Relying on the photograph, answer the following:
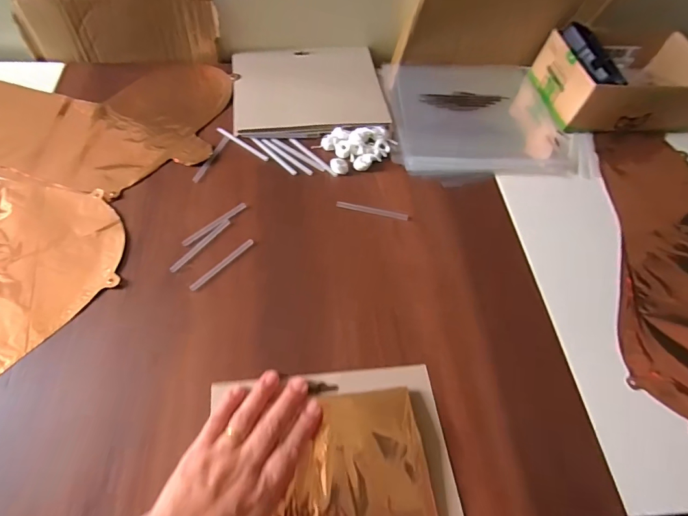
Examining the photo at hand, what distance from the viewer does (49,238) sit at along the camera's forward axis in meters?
0.385

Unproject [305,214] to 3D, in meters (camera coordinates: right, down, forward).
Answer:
(-0.044, -0.048, 0.439)

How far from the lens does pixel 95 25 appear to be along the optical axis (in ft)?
1.635

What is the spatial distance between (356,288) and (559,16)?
0.462 meters

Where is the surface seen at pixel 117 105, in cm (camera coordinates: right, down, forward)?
(-30.0, -20.1, 50.0)

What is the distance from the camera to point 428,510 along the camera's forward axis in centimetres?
30.9

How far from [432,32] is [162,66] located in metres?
0.379

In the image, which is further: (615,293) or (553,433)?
(615,293)

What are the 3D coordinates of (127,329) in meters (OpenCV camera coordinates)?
(-0.202, 0.067, 0.352)

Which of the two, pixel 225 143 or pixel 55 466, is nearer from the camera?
pixel 55 466

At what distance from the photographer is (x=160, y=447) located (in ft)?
1.007

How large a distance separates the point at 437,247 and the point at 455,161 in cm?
13.9

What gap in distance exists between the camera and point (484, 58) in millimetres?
602

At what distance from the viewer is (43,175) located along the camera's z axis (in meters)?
0.430

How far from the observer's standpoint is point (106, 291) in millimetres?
365

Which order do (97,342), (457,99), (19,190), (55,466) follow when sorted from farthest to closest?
(457,99)
(19,190)
(97,342)
(55,466)

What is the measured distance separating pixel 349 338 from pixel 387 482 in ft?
0.395

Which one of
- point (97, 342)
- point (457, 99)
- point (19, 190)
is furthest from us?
point (457, 99)

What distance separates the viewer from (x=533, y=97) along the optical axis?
607 mm

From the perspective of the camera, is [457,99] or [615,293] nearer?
[615,293]

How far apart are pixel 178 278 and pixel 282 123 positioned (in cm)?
25.0

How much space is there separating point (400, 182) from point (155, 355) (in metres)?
0.325

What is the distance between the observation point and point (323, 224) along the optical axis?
1.430 feet
